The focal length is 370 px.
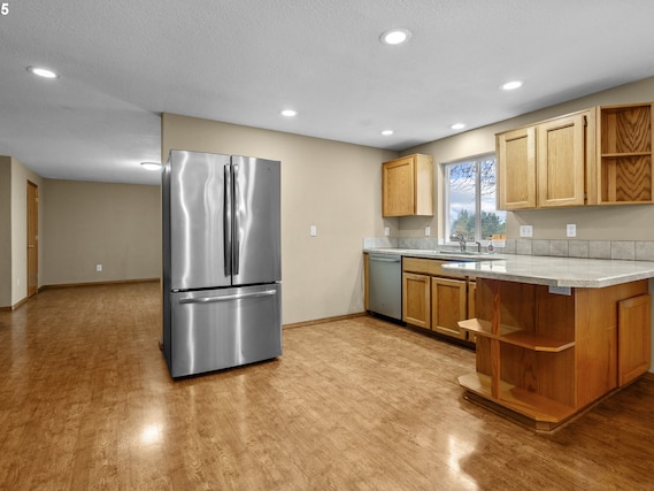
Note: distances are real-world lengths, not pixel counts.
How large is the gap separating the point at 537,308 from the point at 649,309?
1264 millimetres

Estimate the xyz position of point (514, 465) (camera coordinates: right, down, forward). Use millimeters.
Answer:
(913, 1071, 1791)

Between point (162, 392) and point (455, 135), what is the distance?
410cm

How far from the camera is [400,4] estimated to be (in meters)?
1.96

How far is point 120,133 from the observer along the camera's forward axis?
4328 mm

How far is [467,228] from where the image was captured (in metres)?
4.49

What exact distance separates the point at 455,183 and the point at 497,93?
5.06 ft

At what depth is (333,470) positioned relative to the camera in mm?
1752

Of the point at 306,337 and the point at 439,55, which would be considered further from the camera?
the point at 306,337

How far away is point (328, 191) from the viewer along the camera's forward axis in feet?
15.4

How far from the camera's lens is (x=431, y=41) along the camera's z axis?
2344mm

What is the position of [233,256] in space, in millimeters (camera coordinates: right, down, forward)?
(-779, 97, 3048)

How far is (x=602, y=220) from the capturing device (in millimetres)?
3139

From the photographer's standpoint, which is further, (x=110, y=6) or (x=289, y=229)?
(x=289, y=229)

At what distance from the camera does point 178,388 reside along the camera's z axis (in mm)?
2741

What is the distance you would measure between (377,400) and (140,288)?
6859 millimetres

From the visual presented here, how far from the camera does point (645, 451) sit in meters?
1.91

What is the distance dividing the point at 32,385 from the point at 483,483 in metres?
3.13

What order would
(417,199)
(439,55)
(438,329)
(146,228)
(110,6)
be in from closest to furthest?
(110,6)
(439,55)
(438,329)
(417,199)
(146,228)

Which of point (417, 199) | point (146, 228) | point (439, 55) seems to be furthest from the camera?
point (146, 228)

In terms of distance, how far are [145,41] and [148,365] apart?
8.41ft

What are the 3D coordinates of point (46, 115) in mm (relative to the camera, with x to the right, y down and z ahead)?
(-2838, -1313, 3674)

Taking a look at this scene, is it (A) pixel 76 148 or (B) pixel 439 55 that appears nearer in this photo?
(B) pixel 439 55
